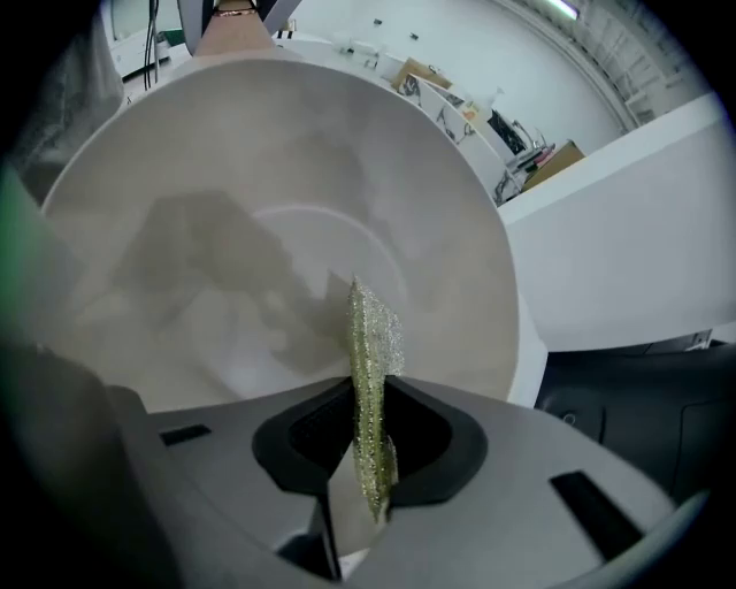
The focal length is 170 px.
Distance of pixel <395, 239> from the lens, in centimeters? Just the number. 16
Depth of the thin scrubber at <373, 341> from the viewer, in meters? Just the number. 0.10
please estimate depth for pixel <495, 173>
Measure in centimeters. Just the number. 35
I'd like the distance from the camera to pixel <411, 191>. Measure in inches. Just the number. 5
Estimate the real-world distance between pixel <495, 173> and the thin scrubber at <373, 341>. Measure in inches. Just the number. 21
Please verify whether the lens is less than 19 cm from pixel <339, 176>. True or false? true
